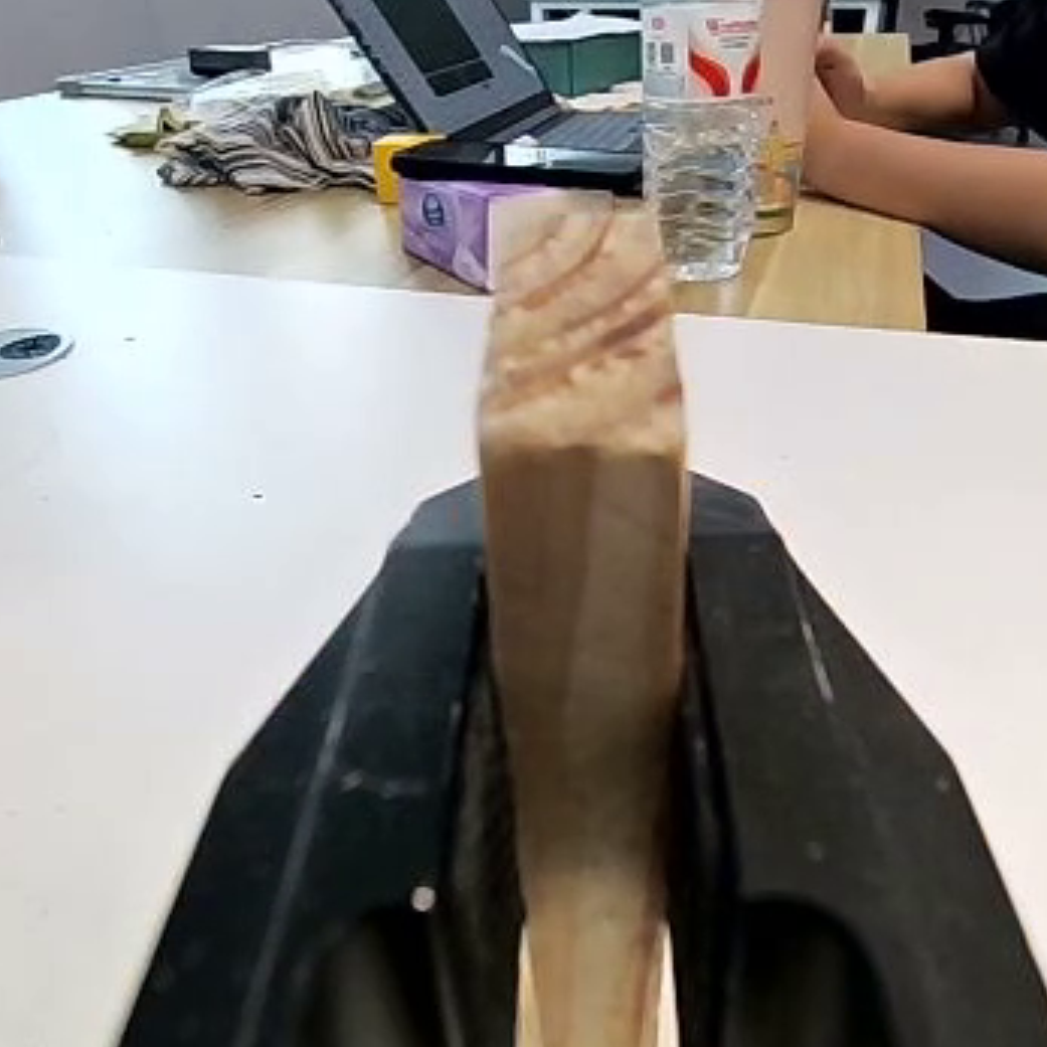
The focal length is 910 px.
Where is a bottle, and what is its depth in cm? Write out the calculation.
Pixel: (707, 116)
Endpoints: (642, 71), (757, 68)
Span in the image = sqrt((757 - 642)**2 + (71 - 68)**2) = 115 px
True span ~ 6.5 cm
Distance from the camera = focal length * true span / span in the image = 910 * 6.5 / 115 = 51.4 cm
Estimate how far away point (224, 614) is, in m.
0.28
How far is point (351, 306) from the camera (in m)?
0.50
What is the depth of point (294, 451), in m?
0.36
